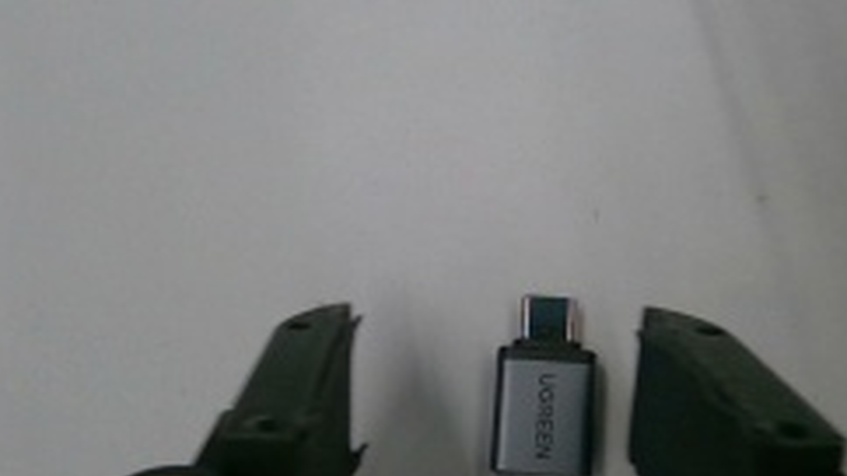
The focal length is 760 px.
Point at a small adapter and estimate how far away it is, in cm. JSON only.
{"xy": [547, 365], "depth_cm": 11.1}
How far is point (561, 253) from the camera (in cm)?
12.1
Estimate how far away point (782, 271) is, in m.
0.118
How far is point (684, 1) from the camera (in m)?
0.130
